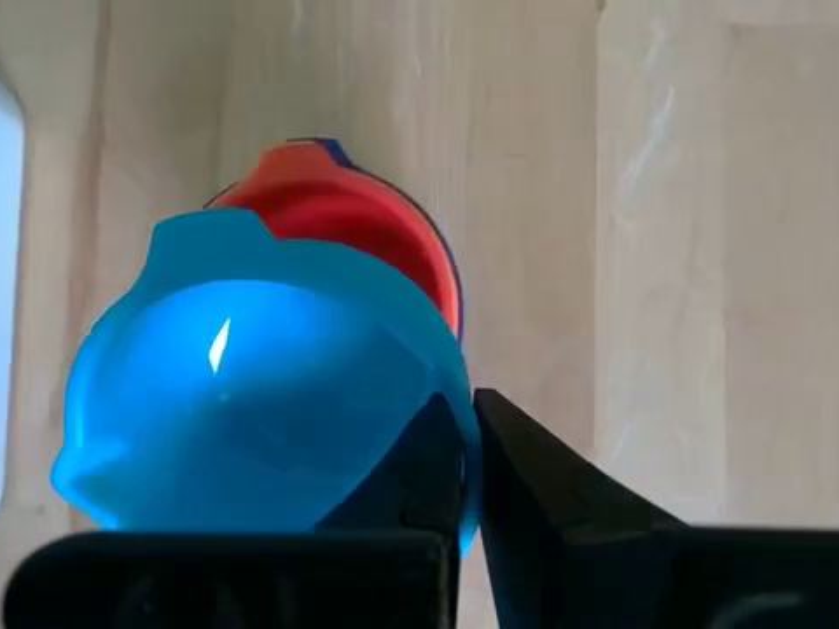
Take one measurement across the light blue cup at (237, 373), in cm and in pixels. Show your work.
Physical span ≈ 7.0 cm
Edge pixels: (74, 364), (469, 386)
Apparent span = √((469 - 74)² + (386 - 364)²) = 396 px
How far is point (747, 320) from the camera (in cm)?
20.4
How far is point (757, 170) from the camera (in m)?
0.208
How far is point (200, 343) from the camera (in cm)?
11.6
